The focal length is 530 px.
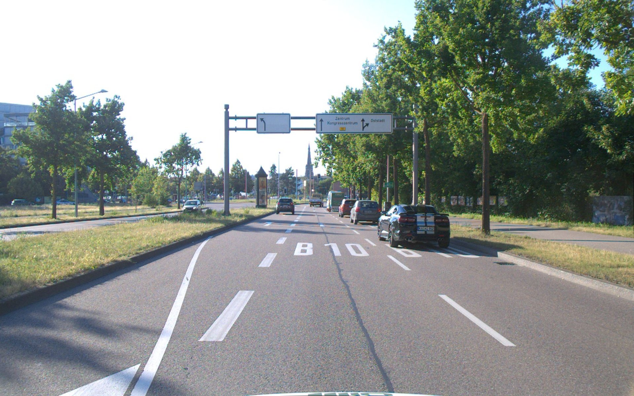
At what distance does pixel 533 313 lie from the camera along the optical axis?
7180 mm

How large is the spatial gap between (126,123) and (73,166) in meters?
9.64

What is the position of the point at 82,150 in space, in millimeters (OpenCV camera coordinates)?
(-18059, -3175, 40092)

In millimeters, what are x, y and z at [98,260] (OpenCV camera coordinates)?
(-4348, 1212, 10378)

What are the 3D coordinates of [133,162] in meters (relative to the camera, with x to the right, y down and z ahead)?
(-17.48, -2.88, 49.48)

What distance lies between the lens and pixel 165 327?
621 centimetres

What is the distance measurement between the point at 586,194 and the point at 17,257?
3156 centimetres

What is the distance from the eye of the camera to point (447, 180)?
160ft

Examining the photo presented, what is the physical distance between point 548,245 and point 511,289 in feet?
24.9

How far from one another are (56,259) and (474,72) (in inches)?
558

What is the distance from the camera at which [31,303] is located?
729 cm

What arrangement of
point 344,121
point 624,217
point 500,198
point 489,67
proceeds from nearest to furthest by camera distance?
point 489,67 < point 624,217 < point 344,121 < point 500,198

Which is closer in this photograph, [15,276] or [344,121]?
[15,276]

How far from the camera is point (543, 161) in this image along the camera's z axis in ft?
106

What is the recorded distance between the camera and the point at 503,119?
61.5 ft

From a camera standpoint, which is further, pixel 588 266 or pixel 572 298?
pixel 588 266

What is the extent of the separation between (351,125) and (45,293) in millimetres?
28158

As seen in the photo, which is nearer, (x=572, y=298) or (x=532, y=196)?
(x=572, y=298)

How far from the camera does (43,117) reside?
38952 millimetres

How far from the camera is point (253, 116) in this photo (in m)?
34.6

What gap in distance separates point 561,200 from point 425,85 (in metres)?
15.4

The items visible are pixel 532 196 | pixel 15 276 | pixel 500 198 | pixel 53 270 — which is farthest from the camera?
pixel 500 198

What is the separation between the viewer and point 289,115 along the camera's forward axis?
3460 centimetres
